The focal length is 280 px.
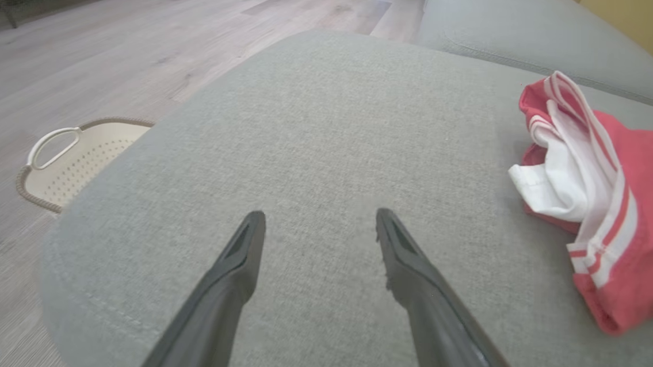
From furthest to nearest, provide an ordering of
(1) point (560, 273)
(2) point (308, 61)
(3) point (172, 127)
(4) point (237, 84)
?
(2) point (308, 61), (4) point (237, 84), (3) point (172, 127), (1) point (560, 273)

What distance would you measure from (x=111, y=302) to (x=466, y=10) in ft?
2.783

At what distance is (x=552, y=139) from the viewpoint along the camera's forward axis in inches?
7.12

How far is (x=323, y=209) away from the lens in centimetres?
18.1

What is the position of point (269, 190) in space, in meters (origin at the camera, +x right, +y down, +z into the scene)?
(-0.039, 0.005, 0.189)

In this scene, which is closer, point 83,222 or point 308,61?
point 83,222

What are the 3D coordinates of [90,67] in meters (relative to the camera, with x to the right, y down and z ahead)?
(-0.878, -0.433, 1.006)

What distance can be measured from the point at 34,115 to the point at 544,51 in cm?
130.1

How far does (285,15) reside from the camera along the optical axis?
5.352 ft

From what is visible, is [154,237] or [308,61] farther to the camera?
[308,61]

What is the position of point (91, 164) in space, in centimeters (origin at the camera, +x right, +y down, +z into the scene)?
(-48.5, -3.9, 55.7)

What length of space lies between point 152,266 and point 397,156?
179 mm

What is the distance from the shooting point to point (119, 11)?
1.458 meters

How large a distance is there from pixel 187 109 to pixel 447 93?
10.13 inches

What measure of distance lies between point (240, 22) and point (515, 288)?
1.690 meters

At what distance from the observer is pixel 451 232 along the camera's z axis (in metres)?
0.176

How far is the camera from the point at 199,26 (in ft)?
4.529

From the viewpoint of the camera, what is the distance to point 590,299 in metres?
0.142

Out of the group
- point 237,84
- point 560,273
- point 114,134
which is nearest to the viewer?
point 560,273

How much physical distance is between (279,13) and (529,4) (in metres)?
1.291

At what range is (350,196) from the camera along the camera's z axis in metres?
0.189

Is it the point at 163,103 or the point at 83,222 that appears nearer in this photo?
the point at 83,222

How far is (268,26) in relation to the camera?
146.7 cm
